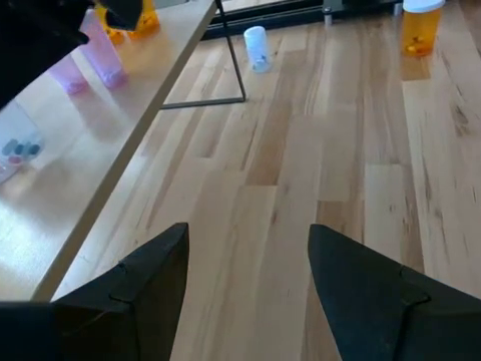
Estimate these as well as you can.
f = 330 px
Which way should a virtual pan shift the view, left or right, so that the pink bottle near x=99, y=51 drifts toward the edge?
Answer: right
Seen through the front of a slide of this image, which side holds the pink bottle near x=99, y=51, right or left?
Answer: left
